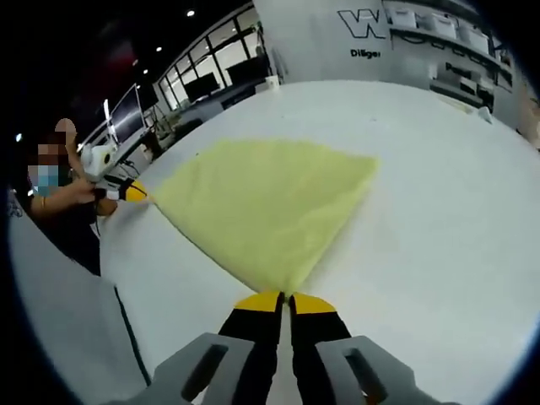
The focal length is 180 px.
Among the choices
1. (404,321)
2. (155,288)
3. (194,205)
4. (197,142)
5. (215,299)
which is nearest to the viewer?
(404,321)

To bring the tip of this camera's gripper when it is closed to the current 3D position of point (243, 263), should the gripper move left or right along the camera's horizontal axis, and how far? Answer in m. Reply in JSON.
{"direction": "left", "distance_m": 0.045}

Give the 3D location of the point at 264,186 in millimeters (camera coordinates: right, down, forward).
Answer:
(-19, -31, 230)

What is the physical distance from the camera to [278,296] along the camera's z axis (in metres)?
0.098

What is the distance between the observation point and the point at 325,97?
0.501m

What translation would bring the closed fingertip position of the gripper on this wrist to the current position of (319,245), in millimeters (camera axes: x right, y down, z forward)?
(24, -25, 25)

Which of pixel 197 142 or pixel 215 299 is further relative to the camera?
pixel 197 142

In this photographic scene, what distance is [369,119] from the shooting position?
31.8 cm

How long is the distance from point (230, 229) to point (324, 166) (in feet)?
0.477

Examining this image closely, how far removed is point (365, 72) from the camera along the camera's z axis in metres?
1.620

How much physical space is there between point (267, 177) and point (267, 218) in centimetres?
7.6

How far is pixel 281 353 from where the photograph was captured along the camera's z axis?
4.14 inches

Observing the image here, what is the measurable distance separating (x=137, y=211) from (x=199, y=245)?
0.289 meters

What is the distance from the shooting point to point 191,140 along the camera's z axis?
587mm

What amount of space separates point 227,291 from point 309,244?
0.090 metres

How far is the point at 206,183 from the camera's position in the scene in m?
0.286

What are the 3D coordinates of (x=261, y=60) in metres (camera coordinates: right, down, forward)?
(-0.243, -2.164, 1.878)

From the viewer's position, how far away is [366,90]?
0.500 metres

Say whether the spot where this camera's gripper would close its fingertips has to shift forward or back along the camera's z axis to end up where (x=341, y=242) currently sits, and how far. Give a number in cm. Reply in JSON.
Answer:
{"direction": "forward", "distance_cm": 3.1}

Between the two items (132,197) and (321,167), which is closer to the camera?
(321,167)

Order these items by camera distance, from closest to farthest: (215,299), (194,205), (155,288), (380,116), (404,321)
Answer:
(404,321) < (215,299) < (155,288) < (194,205) < (380,116)

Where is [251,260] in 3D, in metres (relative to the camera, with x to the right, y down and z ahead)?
(-0.026, 0.046, 0.160)

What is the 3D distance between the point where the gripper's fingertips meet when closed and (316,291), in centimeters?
2.4

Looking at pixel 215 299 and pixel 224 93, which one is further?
pixel 224 93

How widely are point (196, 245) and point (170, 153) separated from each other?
1.821 ft

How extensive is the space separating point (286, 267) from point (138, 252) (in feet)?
0.878

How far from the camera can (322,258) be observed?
0.503 ft
